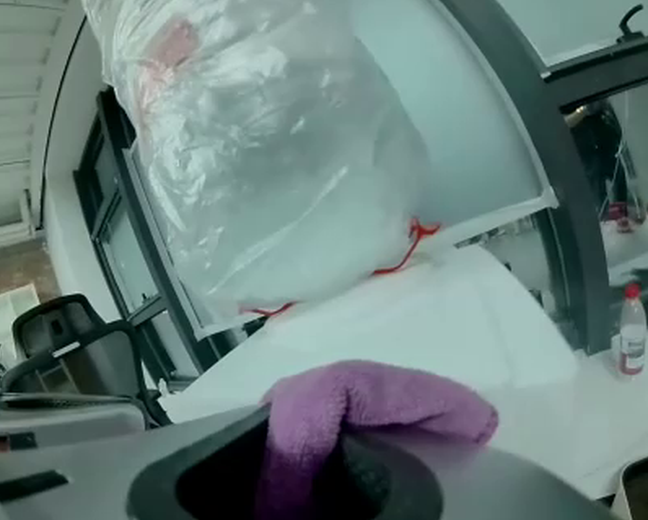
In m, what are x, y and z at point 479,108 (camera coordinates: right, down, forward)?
(0.420, -0.406, 0.563)

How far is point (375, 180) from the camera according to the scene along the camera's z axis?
15.6 cm

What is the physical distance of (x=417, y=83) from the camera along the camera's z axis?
60.9 cm

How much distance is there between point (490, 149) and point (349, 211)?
25.90 inches

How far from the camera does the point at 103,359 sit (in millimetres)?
617

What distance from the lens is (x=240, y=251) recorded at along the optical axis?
16.5 centimetres

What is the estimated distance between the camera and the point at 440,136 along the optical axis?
62.2 centimetres

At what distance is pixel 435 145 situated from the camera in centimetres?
63.4

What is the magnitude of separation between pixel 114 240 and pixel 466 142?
7.084 feet

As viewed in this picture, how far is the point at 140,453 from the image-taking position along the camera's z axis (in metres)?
0.047

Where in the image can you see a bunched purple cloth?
(375, 401)

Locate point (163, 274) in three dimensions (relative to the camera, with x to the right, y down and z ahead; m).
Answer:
(-0.882, 0.071, 1.193)

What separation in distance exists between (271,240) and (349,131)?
0.272 feet

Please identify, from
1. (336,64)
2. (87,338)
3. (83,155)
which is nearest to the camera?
(336,64)

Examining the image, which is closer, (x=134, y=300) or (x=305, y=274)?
(x=305, y=274)

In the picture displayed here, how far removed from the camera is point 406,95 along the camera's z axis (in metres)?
0.629

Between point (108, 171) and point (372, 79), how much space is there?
87.82 inches

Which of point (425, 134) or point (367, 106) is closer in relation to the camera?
point (367, 106)
